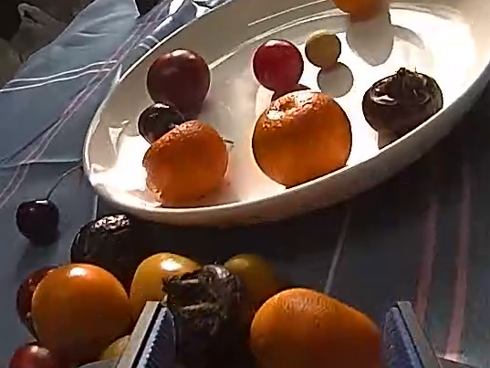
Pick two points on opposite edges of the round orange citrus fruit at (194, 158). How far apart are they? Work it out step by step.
Physical size ~ 4.2 cm
Edge pixels: (149, 187), (223, 141)
Size in pixels = sqrt((223 - 149)**2 + (187 - 141)**2) = 87 px
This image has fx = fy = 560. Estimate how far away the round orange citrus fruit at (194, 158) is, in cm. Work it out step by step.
Depth = focal length * physical size / size in pixels = 560 * 4.2 / 87 = 27.0 cm
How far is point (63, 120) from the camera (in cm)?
45.3
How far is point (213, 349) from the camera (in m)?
0.170
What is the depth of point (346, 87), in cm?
31.5
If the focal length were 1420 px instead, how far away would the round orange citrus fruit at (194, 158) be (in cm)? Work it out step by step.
Depth = focal length * physical size / size in pixels = 1420 * 4.2 / 87 = 68.6 cm
